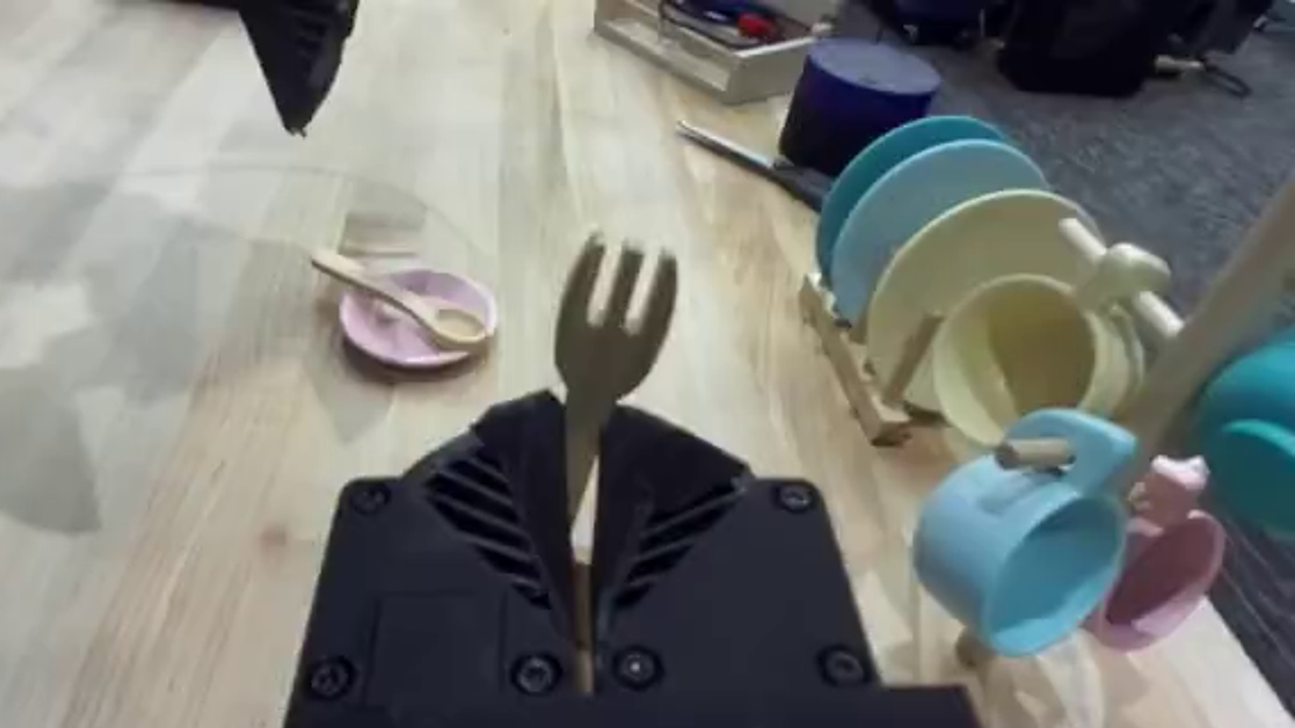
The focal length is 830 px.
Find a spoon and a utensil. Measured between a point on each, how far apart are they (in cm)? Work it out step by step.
Spoon: pixel (454, 326), depth ≈ 43.7 cm
Utensil: pixel (802, 180), depth ≈ 59.9 cm
Difference across the image ≈ 25.5 cm
Depth difference = 59.9 − 43.7 = 16.2 cm
Distance = √(difference across the image² + depth difference²) = √(25.5² + 16.2²) = 30.2 cm
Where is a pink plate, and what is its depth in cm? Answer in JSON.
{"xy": [381, 331], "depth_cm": 42.6}
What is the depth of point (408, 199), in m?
0.553
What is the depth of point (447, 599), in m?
0.124
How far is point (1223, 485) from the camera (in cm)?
21.6
